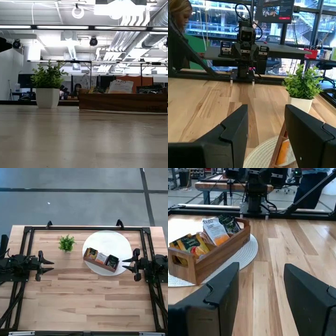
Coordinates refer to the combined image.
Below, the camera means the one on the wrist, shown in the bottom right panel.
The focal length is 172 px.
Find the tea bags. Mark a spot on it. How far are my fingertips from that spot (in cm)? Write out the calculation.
Where the fingertips would meet: pixel (265, 271), depth ≈ 11.0 cm
Tea bags: pixel (215, 231), depth ≈ 41.4 cm
Ahead = object depth − fingertip depth = 41.4 − 11.0 = 30.4 cm
Right of the fingertips ≈ -9.3 cm
Down from the fingertips ≈ -4.3 cm
Straight-line distance = √(ahead² + right² + down²) = √(30.4² + (-9.3)² + (-4.3)²) = 32.1 cm
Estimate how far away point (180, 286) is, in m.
0.336
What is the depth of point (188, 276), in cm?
34.1
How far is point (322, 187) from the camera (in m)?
0.718
